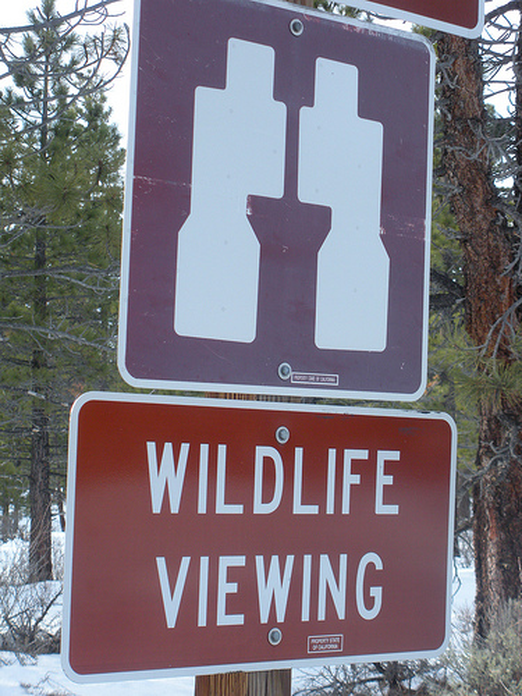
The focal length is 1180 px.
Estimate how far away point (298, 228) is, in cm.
188.4
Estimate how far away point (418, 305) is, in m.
1.984
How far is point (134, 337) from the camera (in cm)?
178.2
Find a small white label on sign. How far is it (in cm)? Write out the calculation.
Position in the image: (313, 379)
Endpoints: (291, 376), (337, 380)
Size in pixels = sqrt((337 - 291)**2 + (380 - 376)**2) = 46 px
Real size ~ 7.3 cm
Distance = focal length * real size / size in pixels = 1180 * 7.3 / 46 = 187.3 cm
